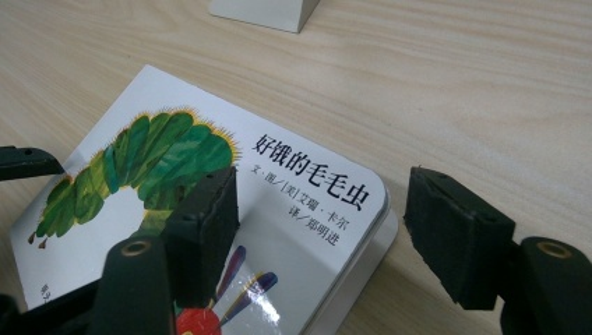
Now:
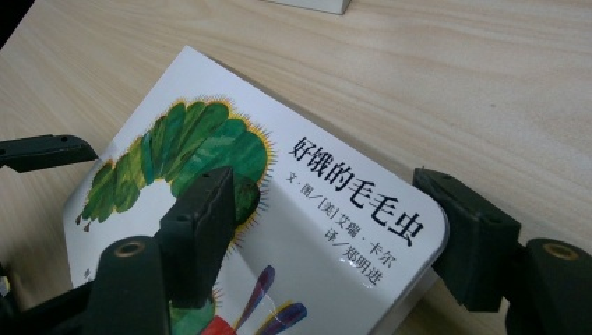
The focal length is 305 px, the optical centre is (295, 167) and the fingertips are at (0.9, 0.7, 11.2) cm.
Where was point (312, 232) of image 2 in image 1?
[277, 211]
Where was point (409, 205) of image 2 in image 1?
[357, 179]
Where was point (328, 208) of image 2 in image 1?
[290, 190]
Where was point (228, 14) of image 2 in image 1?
[194, 29]
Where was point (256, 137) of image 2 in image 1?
[220, 138]
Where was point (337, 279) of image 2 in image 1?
[301, 247]
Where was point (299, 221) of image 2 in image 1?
[261, 204]
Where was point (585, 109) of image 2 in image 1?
[486, 112]
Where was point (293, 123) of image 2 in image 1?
[255, 124]
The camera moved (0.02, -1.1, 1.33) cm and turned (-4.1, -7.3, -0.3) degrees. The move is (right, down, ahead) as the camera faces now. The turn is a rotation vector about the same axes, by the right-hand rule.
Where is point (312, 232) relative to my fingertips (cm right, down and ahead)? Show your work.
Match in image 1: (277, 211)
Lens distortion: small
Without the rotation = (277, 211) rotated by (4.1, 7.3, 0.3) degrees = (316, 189)
Parallax in y = 189 - 232 = -43 px
Pixels from centre = 189 - 167 = 22 px
Depth = (focal length * move down - pixels from centre * move ahead) / parallax = (305 * (-1.1) - 22 * 1.33) / (-43) = (-335.5 - 29.26) / (-43) = -364.76 / (-43) = 8.5 cm
Right of the camera = (x - centre x) * depth / focal length = (312 - 295) * 8.5 / 305 = 0.5 cm
Down from the camera = (y - centre y) * depth / focal length = (232 - 167) * 8.5 / 305 = 1.8 cm
Offset = (right, down, depth) - fingertips = (0.5, 1.8, 8.5) - (0.9, 0.7, 11.2) = (-0.4, 1.1, -2.7) cm
Between the fingers? maybe
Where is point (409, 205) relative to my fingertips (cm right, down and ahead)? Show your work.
Match in image 1: (357, 179)
Lens distortion: small
Without the rotation = (357, 179) rotated by (4.1, 7.3, 0.3) degrees = (399, 158)
Parallax in y = 158 - 205 = -47 px
Pixels from centre = 158 - 167 = -9 px
Depth = (focal length * move down - pixels from centre * move ahead) / parallax = (305 * (-1.1) - (-9) * 1.33) / (-47) = (-335.5 - (-11.97)) / (-47) = -323.53 / (-47) = 6.9 cm
Right of the camera = (x - centre x) * depth / focal length = (409 - 295) * 6.9 / 305 = 2.6 cm
Down from the camera = (y - centre y) * depth / focal length = (205 - 167) * 6.9 / 305 = 0.9 cm
Offset = (right, down, depth) - fingertips = (2.6, 0.9, 6.9) - (0.9, 0.7, 11.2) = (1.7, 0.2, -4.3) cm
Between the fingers? maybe
